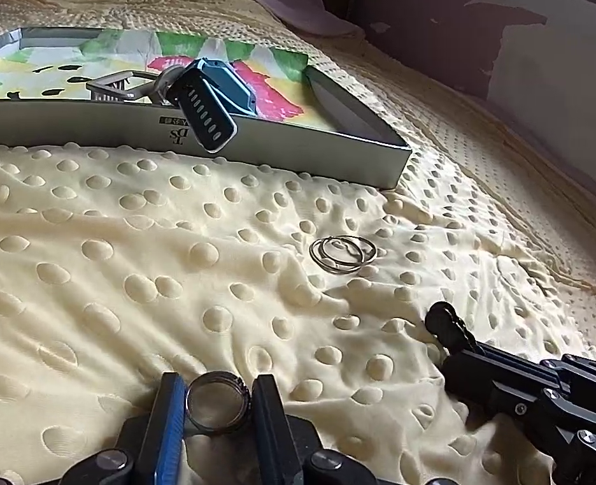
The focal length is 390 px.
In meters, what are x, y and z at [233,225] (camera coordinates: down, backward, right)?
(-0.008, -0.186, -0.031)

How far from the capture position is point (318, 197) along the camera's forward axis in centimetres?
24.0

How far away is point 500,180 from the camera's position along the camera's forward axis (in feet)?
2.159

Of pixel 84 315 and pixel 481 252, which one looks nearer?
pixel 84 315

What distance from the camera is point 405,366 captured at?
5.47 inches

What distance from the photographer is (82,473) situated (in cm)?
6.0

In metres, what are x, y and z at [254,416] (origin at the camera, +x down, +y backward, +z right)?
(0.046, -0.097, -0.011)

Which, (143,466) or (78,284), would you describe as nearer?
(143,466)

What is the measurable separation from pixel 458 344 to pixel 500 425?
3.9 cm

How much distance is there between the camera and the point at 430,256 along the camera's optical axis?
0.688 ft

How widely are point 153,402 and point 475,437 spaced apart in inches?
4.36

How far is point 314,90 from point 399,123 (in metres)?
0.118

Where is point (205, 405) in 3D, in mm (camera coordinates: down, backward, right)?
(46, -102, -25)

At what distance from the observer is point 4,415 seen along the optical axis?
7.0 centimetres

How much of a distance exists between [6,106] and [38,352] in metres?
0.155

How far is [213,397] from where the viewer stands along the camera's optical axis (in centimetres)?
10.4

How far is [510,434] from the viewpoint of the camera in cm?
12.4

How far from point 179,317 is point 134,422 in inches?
1.72

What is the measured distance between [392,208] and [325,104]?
19.0 cm

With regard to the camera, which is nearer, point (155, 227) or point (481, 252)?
point (155, 227)

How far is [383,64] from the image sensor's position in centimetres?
121.4

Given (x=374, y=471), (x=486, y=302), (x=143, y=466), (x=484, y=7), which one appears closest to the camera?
(x=143, y=466)

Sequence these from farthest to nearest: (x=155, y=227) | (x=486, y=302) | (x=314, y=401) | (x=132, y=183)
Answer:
1. (x=486, y=302)
2. (x=132, y=183)
3. (x=155, y=227)
4. (x=314, y=401)
